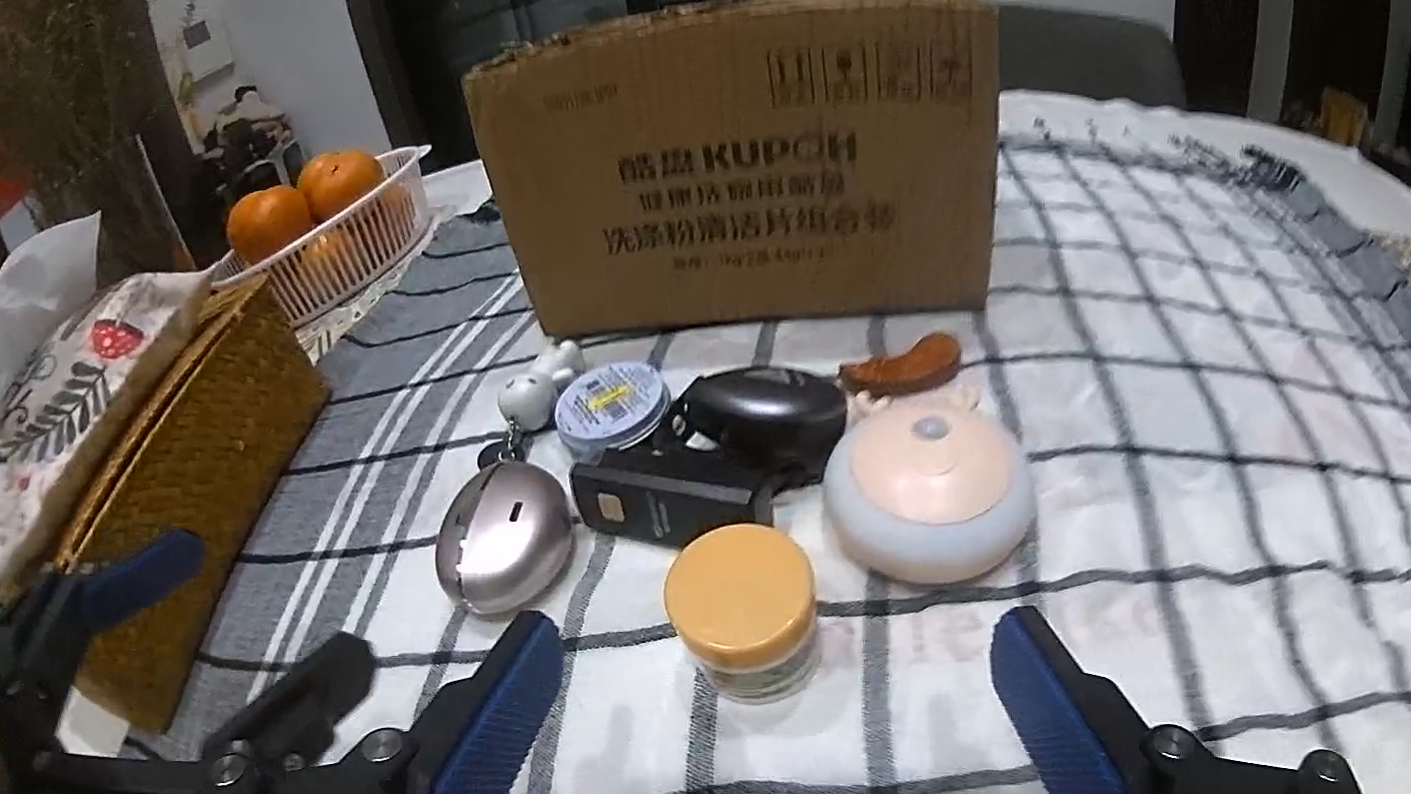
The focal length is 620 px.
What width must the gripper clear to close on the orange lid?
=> 3.8 centimetres
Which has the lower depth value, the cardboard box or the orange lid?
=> the orange lid
